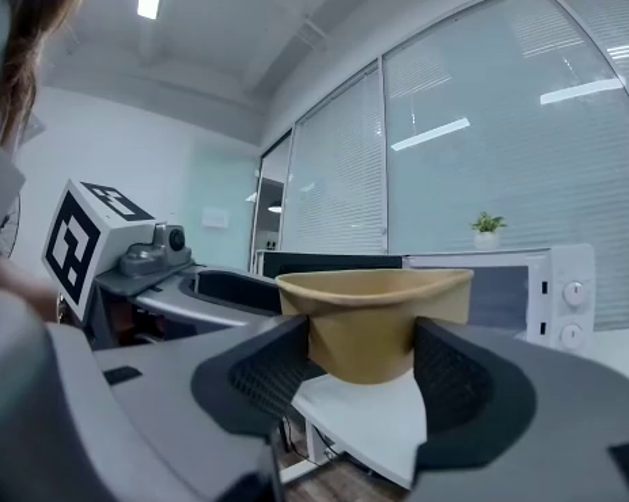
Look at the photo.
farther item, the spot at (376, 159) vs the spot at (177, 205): The spot at (177, 205)
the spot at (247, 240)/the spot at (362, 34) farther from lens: The spot at (247, 240)
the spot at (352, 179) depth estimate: 110 centimetres
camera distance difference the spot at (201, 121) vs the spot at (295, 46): 42 centimetres
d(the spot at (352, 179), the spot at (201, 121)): 228 centimetres
